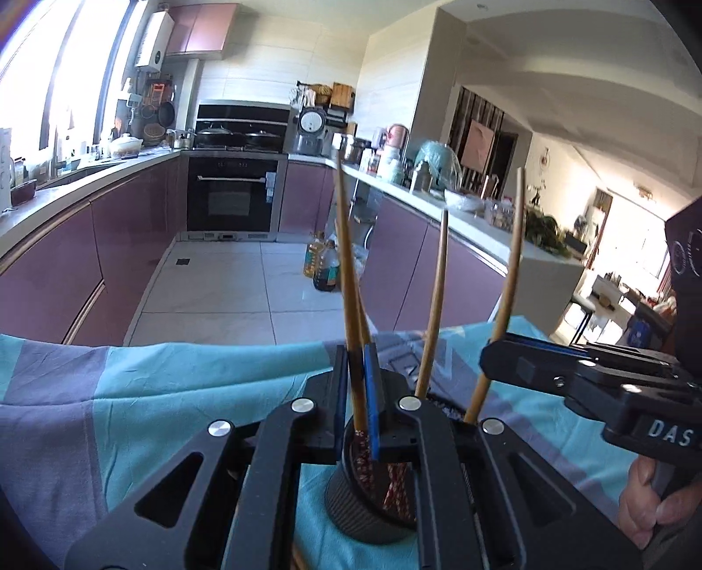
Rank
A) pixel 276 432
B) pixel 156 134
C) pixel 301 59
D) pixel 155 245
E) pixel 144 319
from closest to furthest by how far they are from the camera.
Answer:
pixel 276 432, pixel 144 319, pixel 155 245, pixel 156 134, pixel 301 59

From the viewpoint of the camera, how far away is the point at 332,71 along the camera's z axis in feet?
6.728

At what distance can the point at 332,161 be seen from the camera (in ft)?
6.440

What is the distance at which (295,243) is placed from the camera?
2333mm

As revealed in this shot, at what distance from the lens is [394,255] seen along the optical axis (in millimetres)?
1162

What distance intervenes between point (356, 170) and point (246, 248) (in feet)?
3.710

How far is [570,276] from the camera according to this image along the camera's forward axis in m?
0.675

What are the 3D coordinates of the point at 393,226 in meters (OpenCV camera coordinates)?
(0.174, -0.250, 1.169)

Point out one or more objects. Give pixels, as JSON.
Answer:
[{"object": "black mesh cup", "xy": [351, 513]}, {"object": "wooden chopstick", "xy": [347, 263]}, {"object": "loose chopstick", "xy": [435, 303]}]

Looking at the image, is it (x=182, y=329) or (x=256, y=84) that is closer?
(x=182, y=329)

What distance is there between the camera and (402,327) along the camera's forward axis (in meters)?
1.093

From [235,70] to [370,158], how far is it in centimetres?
165.4

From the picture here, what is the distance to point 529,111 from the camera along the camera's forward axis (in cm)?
255.9

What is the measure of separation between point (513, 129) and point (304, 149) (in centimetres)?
330.8

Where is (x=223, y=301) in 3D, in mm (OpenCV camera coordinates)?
(-759, 103, 1441)

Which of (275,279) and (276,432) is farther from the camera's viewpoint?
(275,279)

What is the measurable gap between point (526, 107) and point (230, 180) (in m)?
3.675

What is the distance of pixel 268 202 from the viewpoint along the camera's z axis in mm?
2055
